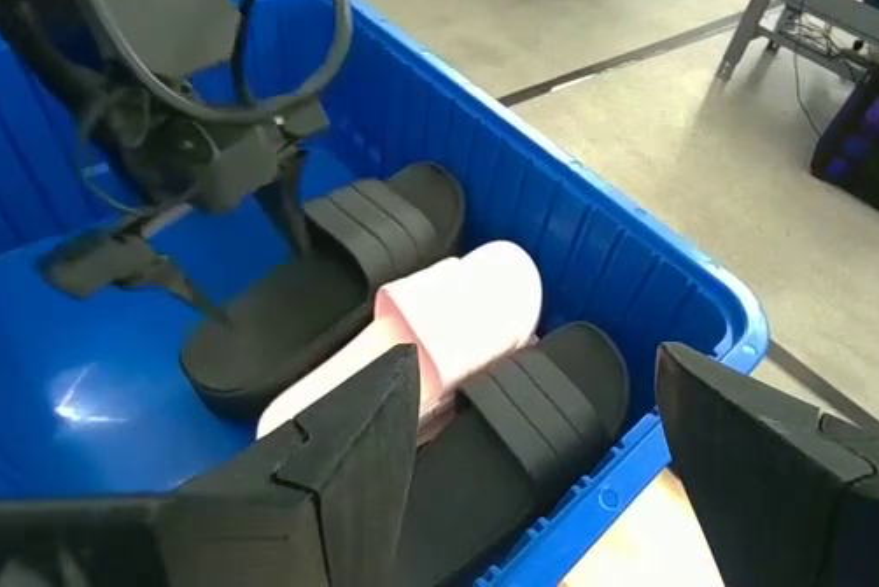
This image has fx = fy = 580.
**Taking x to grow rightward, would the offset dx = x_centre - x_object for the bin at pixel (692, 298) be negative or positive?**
negative

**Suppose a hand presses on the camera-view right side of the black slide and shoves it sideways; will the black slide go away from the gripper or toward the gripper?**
away from the gripper

